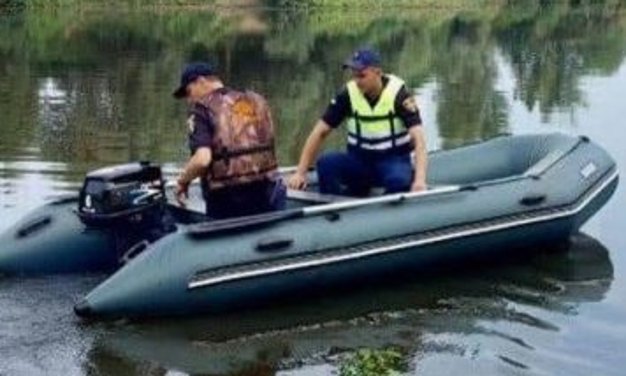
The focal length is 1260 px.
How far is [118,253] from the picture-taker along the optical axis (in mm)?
7065

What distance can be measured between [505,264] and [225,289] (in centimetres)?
213

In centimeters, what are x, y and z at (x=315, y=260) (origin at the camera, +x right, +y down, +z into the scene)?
(2, 39, 680)

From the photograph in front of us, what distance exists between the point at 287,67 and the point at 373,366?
1537 cm

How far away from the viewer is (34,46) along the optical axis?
2495 centimetres

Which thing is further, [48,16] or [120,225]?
[48,16]

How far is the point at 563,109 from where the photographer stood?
15995 millimetres

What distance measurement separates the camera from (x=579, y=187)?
26.7 ft

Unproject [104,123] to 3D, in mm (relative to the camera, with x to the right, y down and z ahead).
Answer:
(-2222, -690, 13884)

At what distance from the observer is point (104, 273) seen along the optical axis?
717 cm

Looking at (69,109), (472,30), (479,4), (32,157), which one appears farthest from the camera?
(479,4)

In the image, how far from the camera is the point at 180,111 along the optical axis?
15124mm

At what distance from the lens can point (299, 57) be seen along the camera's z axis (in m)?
23.3

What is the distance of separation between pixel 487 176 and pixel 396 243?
2072mm

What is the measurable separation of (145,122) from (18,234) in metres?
7.15

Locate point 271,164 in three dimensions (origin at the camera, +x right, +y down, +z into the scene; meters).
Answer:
(-0.22, -0.13, 6.99)

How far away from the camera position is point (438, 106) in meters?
16.2

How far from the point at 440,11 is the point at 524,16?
12.3 ft

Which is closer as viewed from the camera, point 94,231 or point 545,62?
point 94,231

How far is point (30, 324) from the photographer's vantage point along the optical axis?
245 inches

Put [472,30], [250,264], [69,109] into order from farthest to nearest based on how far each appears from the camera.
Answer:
[472,30] > [69,109] > [250,264]

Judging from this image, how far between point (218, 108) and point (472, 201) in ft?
5.59

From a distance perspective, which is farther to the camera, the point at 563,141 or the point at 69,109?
the point at 69,109
